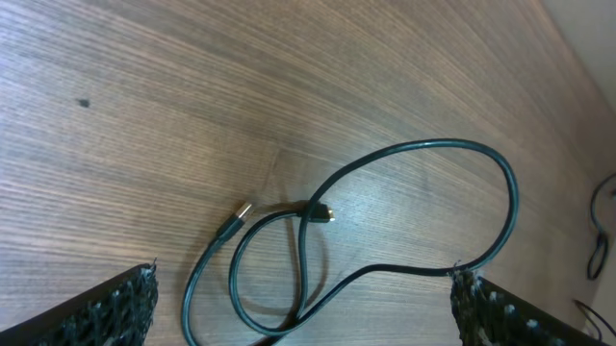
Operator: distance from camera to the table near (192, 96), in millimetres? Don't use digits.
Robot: one hundred ninety-six millimetres
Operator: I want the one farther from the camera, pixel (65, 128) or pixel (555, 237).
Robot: pixel (555, 237)
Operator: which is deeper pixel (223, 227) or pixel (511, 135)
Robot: pixel (511, 135)
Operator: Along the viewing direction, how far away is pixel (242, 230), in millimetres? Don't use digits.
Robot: two hundred thirty millimetres
